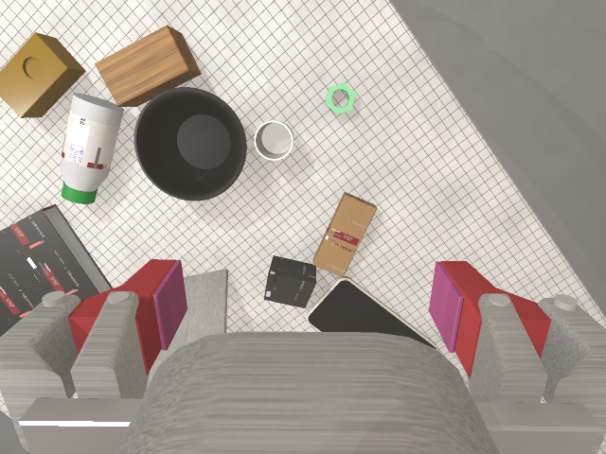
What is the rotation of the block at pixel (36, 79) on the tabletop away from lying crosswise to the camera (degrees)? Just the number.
40
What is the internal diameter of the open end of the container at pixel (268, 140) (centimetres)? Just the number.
3.3
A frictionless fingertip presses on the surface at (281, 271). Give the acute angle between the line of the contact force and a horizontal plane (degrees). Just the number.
2
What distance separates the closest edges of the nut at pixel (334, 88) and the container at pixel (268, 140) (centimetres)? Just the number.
4.0
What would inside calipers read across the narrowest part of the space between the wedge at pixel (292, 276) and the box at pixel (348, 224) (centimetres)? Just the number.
0.5
